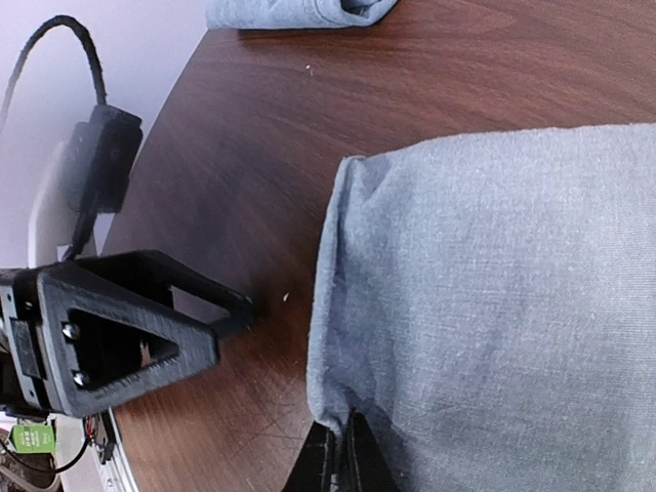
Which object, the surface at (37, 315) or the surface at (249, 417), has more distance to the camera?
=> The surface at (249, 417).
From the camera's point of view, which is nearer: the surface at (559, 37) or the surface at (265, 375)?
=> The surface at (559, 37).
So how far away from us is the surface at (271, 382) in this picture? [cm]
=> About 17.3 cm.
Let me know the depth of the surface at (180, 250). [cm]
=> About 26.5 cm.
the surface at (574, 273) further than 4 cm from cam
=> Yes.
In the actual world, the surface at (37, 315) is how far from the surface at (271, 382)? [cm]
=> About 12.3 cm.
